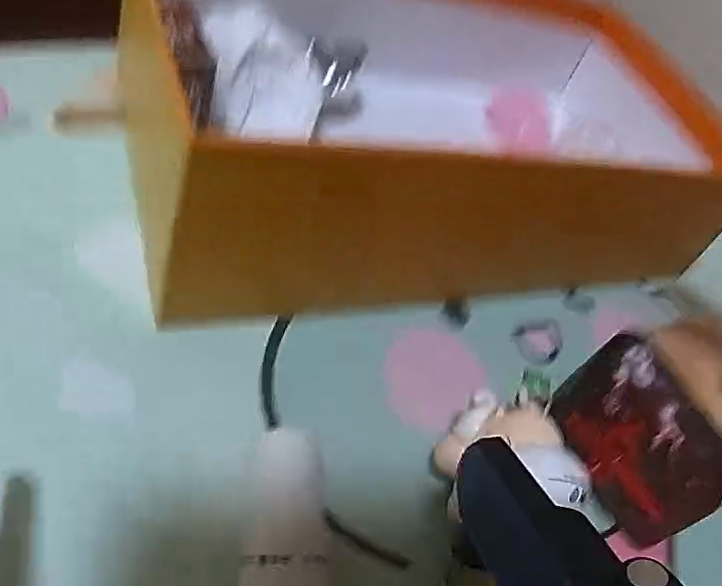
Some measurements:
Along the viewing direction, how far away is the point at column 649, row 445?
0.155 m
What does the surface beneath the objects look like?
Pale green with pink spots
Tell me which of the orange box at column 383, row 235 and the pale green worktop at column 42, row 394 sits nearer to the lens.
The pale green worktop
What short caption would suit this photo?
Open box and small items
I need to know: is point column 361, row 304 nearer the camera than point column 157, row 311 is? Return a boolean.
False
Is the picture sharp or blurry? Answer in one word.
Blurry
